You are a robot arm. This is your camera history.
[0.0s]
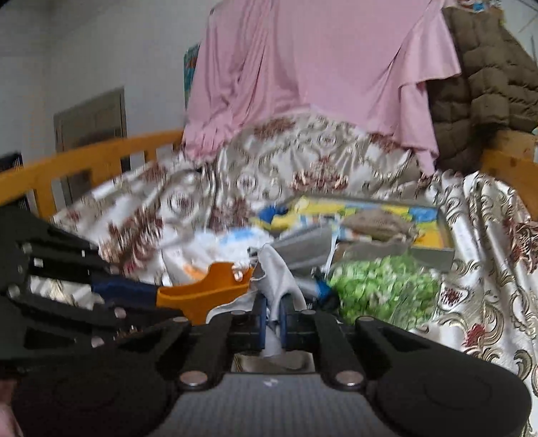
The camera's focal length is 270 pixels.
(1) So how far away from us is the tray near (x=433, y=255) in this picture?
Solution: Close to 31.2 centimetres.
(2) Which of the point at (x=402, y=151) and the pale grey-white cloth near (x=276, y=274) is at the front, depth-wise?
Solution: Going with the pale grey-white cloth near (x=276, y=274).
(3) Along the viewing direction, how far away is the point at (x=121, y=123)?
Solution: I'd say 141.2 centimetres.
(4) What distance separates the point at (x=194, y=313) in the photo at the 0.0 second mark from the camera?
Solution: 16.2 centimetres from the camera.
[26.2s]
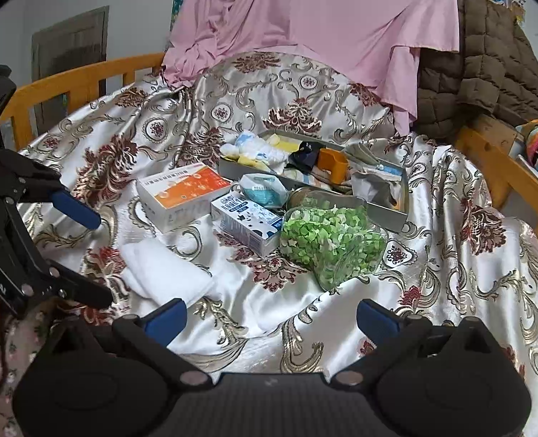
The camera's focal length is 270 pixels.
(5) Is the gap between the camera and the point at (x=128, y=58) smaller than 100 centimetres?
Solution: yes
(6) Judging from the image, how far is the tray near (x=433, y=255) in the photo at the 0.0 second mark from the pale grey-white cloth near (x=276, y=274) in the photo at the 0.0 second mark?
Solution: I'd say 27.9 centimetres.
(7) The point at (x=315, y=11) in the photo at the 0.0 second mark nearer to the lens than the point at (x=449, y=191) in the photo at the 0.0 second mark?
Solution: no
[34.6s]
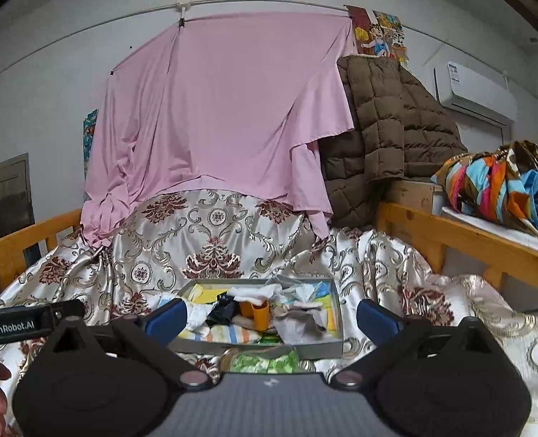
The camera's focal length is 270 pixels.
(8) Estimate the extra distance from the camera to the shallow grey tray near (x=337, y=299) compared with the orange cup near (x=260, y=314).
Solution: Approximately 8.0 centimetres.
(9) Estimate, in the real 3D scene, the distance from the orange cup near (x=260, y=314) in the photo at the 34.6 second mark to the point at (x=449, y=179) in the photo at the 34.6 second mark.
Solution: My estimate is 51.5 centimetres.
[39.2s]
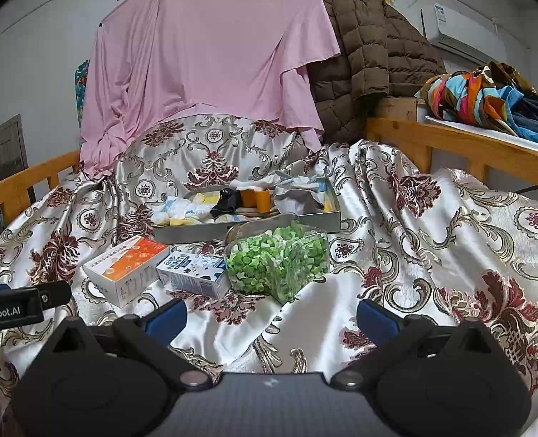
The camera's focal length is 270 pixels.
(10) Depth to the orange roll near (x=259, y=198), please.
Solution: It's roughly 46.8 centimetres from the lens.
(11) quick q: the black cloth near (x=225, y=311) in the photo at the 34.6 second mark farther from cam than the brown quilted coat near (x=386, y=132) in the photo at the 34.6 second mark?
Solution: no
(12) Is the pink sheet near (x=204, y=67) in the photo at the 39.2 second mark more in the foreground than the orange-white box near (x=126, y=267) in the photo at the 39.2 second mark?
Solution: no
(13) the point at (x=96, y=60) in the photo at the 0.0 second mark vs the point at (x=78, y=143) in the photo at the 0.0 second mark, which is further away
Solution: It's the point at (x=78, y=143) in the photo at the 0.0 second mark.
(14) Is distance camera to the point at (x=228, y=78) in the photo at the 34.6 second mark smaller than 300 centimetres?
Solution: yes
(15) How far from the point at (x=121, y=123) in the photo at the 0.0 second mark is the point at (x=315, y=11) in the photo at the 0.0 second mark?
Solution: roughly 127.8 centimetres
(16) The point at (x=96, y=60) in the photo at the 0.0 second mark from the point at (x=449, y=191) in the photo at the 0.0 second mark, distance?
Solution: roughly 205.9 centimetres
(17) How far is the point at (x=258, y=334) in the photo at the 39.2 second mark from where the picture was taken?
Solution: It's roughly 26.6 centimetres from the lens.
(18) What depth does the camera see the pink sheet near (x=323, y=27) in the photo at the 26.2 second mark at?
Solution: 87.0 centimetres, roughly.
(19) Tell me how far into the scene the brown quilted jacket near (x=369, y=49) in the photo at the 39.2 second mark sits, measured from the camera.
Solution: 65.6 centimetres or so.
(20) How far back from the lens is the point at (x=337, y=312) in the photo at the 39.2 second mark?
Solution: Roughly 27.2 centimetres from the viewpoint.
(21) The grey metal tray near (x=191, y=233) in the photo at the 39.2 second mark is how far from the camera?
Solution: It's roughly 45.0 centimetres from the lens.
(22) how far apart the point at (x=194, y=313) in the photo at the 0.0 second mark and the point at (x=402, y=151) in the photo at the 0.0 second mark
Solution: Best guess: 76.5 centimetres.
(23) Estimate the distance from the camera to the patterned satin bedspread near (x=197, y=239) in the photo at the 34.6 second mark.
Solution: Depth: 71.8 centimetres.
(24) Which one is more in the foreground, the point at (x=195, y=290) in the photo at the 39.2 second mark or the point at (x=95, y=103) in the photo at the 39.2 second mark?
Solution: That would be the point at (x=195, y=290) in the photo at the 39.2 second mark.
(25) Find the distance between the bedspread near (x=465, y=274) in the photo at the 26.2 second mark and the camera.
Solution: It's roughly 27.9 centimetres from the lens.
